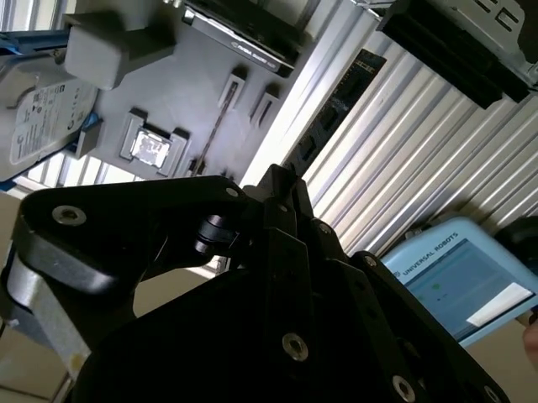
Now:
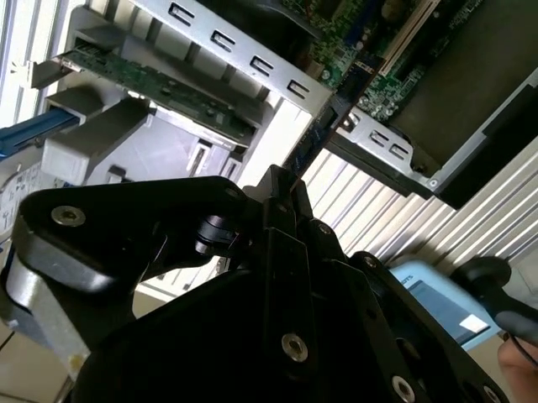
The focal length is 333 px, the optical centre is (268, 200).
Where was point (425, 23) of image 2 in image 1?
out of view
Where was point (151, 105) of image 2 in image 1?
[187, 13]
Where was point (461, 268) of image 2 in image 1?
[505, 229]
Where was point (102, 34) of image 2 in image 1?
out of view
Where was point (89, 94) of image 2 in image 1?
[110, 20]
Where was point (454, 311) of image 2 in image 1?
[498, 276]
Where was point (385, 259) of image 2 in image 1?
[424, 218]
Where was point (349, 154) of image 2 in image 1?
[429, 47]
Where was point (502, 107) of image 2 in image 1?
out of view
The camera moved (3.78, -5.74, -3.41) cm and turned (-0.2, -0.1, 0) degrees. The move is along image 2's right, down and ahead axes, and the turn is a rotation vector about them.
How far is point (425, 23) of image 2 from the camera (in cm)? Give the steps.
Match in image 1: out of view, so can't triangulate
Depth ≈ 29.2 cm
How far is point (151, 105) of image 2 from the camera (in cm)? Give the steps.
Match in image 1: (187, 13)
Lens distortion: small
Without the rotation = (187, 13) rotated by (0.2, 0.1, 0) degrees = (187, 12)
Shift in y = 12 − 105 = -93 px
Pixels from centre = 12 − 200 = -188 px
Depth = (focal length × move down − pixels from centre × move ahead) ÷ shift = (333 × (-5.74) − (-188) × (-3.41)) ÷ (-93) = (-1911.42 − 641.08) ÷ (-93) = -2552.5 ÷ (-93) = 27.4 cm
